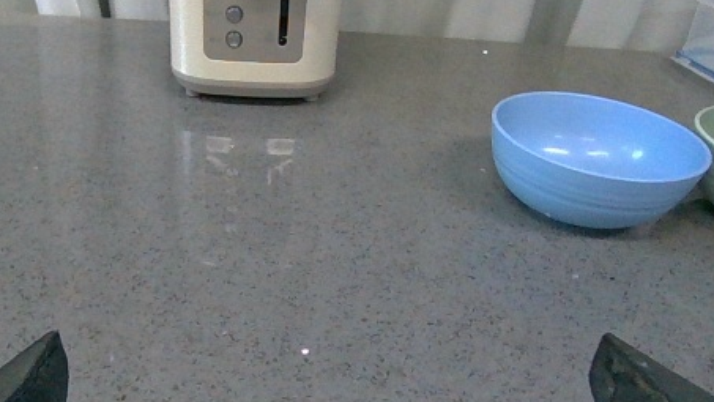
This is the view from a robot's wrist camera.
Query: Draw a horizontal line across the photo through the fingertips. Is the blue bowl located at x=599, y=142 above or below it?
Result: In the photo, the blue bowl located at x=599, y=142 is above the fingertips.
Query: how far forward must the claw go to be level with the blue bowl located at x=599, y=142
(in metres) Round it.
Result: I'd say 0.36m.
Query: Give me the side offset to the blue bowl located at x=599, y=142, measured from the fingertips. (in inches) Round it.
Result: Should be 10in to the right.
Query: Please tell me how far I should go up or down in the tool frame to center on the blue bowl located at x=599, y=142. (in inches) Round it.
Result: Shift 4in down.
